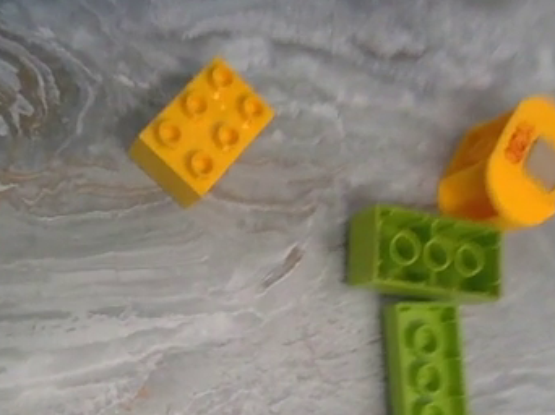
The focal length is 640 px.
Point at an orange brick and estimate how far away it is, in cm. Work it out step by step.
Pixel: (203, 128)
Edges: (157, 178), (249, 87)
Size in pixels = sqrt((249 - 157)^2 + (178 - 87)^2) = 129 px
Actual size ≈ 5.0 cm
Distance = focal length * actual size / size in pixels = 640 * 5.0 / 129 = 24.8 cm
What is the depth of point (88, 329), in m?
0.232
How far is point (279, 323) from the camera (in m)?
0.257
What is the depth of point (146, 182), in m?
0.246
